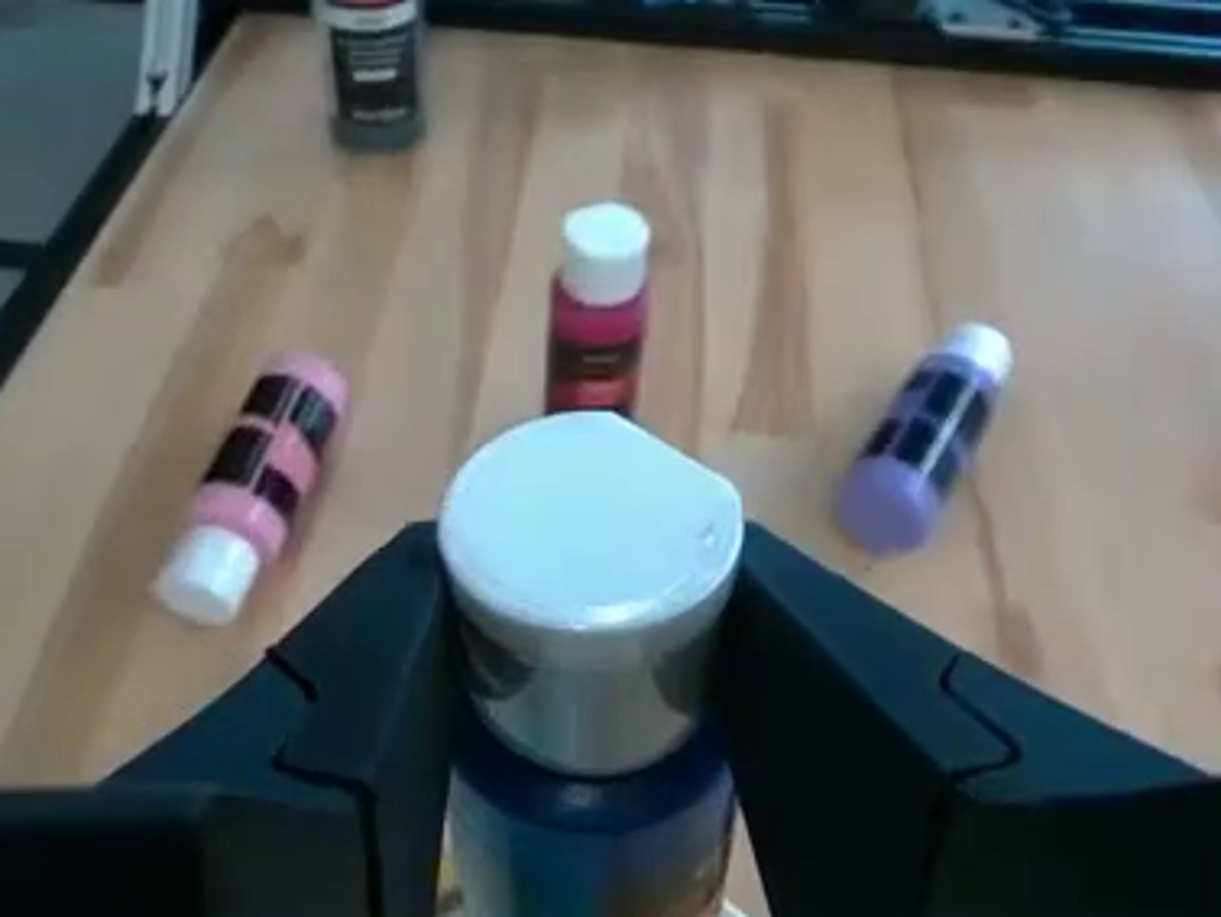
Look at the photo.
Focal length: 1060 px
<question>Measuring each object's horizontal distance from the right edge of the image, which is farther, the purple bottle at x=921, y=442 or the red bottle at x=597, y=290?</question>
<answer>the red bottle</answer>
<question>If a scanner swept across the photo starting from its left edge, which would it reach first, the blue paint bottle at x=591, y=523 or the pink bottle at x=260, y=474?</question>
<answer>the pink bottle</answer>
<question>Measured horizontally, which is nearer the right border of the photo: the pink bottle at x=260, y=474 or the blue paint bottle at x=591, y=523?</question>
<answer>the blue paint bottle</answer>
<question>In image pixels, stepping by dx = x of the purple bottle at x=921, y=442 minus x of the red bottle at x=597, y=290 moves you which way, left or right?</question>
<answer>right</answer>
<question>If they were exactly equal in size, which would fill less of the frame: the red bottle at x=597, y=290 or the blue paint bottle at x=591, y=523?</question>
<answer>the red bottle</answer>
